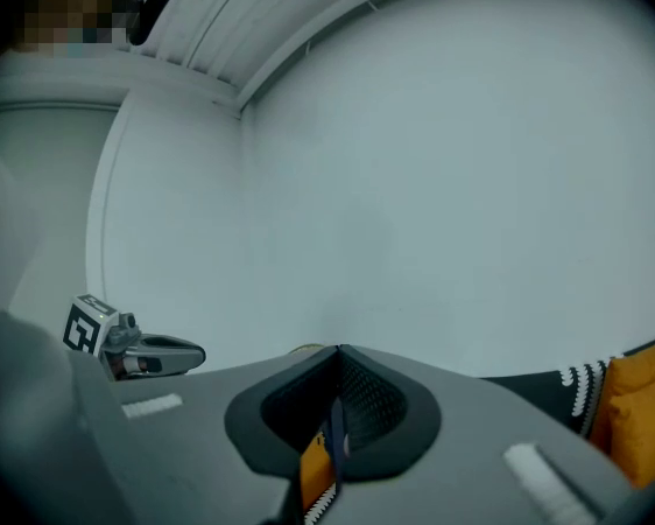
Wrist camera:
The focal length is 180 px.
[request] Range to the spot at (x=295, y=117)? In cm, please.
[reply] 101.7
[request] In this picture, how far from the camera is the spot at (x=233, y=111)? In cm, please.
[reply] 129.7
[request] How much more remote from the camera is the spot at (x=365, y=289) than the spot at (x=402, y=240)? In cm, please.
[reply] 11.0
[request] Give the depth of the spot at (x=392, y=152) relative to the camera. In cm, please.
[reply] 67.3
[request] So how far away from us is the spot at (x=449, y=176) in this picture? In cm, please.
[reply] 54.7
